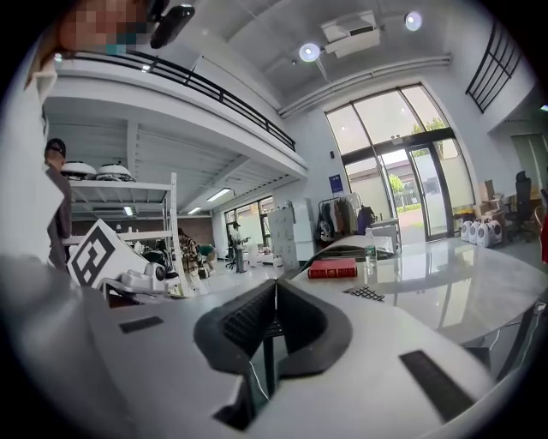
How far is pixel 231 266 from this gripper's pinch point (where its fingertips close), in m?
5.13

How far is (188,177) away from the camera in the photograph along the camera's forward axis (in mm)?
2820

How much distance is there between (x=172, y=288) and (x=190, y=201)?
149.73 inches

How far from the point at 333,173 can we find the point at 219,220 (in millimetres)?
4769

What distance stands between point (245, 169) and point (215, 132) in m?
1.75

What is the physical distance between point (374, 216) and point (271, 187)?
10.398 feet

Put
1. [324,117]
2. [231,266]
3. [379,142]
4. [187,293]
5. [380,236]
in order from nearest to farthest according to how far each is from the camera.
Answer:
[187,293]
[380,236]
[379,142]
[324,117]
[231,266]

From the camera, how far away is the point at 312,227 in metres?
3.23

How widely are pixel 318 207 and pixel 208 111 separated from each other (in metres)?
3.18

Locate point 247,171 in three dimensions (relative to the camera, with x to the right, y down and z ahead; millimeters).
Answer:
(-772, -1177, 3304)

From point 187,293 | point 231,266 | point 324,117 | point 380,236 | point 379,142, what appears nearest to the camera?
point 187,293

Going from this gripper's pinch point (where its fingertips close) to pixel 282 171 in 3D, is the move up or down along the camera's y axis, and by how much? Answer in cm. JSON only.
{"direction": "up", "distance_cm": 112.0}

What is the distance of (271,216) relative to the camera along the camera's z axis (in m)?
3.93

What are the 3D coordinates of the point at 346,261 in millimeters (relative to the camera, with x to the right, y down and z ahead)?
(433, 277, 717)

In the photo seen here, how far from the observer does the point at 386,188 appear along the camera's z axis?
2646mm

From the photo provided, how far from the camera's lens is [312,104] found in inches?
126.38

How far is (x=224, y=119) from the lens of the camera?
59.59 inches

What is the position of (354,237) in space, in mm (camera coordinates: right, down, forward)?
(1543, 433, 2319)

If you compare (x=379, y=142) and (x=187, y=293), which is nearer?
(x=187, y=293)

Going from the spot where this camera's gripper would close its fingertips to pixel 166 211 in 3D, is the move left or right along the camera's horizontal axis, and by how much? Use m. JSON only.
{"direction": "left", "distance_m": 1.378}

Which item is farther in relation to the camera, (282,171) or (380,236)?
(282,171)

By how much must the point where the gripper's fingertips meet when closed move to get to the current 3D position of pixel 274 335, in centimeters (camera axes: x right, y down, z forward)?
(0.2, 30.9, 20.3)

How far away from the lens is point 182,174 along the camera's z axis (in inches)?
103.59

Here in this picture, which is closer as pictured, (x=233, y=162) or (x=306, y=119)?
(x=233, y=162)

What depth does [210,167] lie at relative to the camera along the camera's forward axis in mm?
2678

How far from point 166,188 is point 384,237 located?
124.77 inches

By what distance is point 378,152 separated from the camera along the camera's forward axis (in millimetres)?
2712
